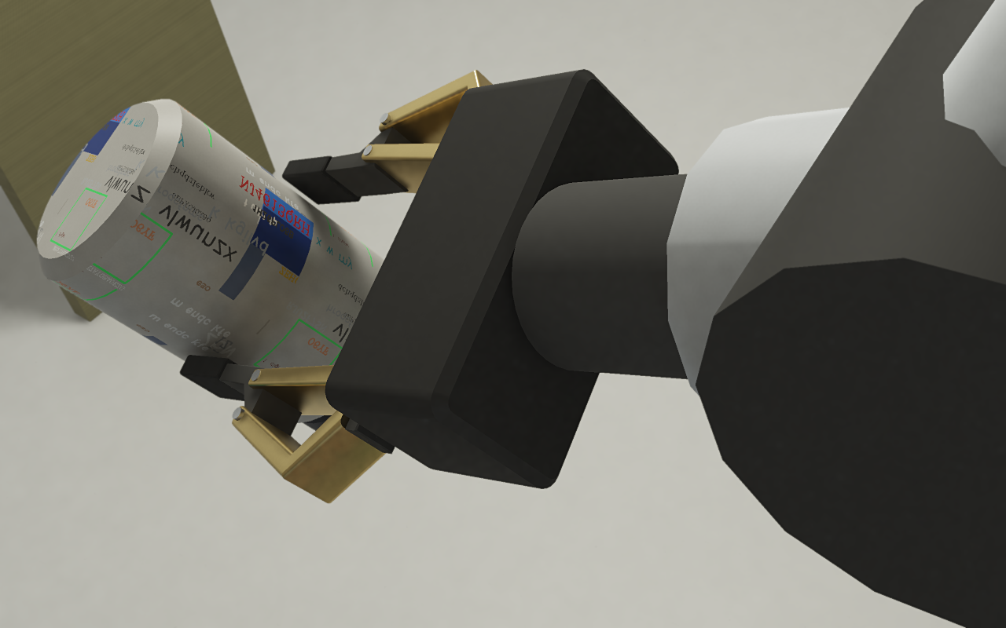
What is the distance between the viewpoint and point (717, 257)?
0.286 metres

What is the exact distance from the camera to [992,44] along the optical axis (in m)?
0.228

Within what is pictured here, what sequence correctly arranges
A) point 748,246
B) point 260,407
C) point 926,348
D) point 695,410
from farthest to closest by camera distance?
point 695,410, point 260,407, point 748,246, point 926,348

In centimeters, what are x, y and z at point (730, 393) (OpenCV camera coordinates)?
(4.8, 1.7, 26.2)

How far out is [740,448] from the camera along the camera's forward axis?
0.274m

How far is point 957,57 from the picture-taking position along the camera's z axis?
24.7cm

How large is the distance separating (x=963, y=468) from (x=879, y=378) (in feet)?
0.082

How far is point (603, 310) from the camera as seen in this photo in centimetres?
33.1

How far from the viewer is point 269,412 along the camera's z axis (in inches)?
17.44

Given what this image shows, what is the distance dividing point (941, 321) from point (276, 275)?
1.018ft

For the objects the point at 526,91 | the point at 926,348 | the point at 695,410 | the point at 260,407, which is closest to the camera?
the point at 926,348

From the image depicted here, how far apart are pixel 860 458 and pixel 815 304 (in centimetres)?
4.2

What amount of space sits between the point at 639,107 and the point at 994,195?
2.474m

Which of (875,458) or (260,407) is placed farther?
(260,407)

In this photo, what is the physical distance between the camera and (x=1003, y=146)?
0.222 m

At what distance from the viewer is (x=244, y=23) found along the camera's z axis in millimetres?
3176

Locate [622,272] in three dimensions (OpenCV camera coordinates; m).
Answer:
(0.031, -0.011, 0.324)

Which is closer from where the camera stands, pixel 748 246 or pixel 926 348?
pixel 926 348

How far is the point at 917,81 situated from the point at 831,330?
0.061m

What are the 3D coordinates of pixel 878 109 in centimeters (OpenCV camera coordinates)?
(7.8, -4.2, 25.9)

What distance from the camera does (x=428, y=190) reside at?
15.72 inches

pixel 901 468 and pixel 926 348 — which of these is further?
pixel 901 468

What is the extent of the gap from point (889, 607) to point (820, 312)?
64.45 inches
